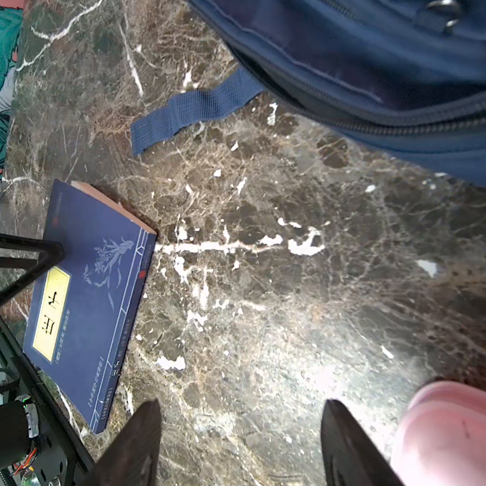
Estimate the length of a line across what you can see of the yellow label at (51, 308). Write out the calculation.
Actual span ~ 9.2 cm
Edge pixels: (42, 354), (60, 269)
Span in pixels = sqrt((60 - 42)**2 + (354 - 269)**2) = 87 px
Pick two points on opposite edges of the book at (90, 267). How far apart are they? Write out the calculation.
Actual span ~ 19.0 cm
Edge pixels: (60, 389), (108, 197)
Span in pixels = sqrt((108 - 60)**2 + (389 - 197)**2) = 198 px
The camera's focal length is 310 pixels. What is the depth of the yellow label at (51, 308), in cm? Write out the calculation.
Distance = focal length * actual span / span in pixels = 310 * 9.2 / 87 = 32.8 cm
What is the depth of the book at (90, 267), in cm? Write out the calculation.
Distance = focal length * actual span / span in pixels = 310 * 19.0 / 198 = 29.7 cm
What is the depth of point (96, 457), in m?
0.294
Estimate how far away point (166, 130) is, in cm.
23.7
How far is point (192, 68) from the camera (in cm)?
22.8
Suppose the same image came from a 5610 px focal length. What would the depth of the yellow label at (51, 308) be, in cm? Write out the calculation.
Distance = focal length * actual span / span in pixels = 5610 * 9.2 / 87 = 593.2 cm
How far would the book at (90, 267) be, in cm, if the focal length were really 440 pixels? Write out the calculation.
Distance = focal length * actual span / span in pixels = 440 * 19.0 / 198 = 42.2 cm
